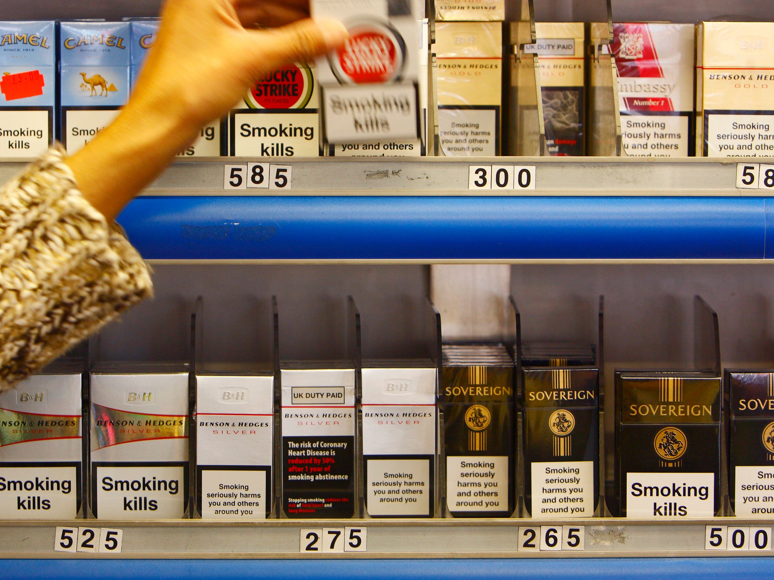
- Distance of the black and gold cigarette pack located at (478,429) from the lens? Use centimetres. Round it.
= 52
- Which of point (340,117) and point (269,142) is at the greater distance from the camera?
= point (269,142)
- i need the depth for point (530,284)
Use centimetres. Round it.
= 65
- Would you say point (607,282) sits under 40 centimetres away from the camera? Yes or no?
= no
- Point (607,282) and the black and gold cigarette pack located at (478,429): distance? Use centimetres. Round it.
= 20
- How long would a straight line from point (269,142) to point (340,117) be? Use centimetres. Round it.
= 9
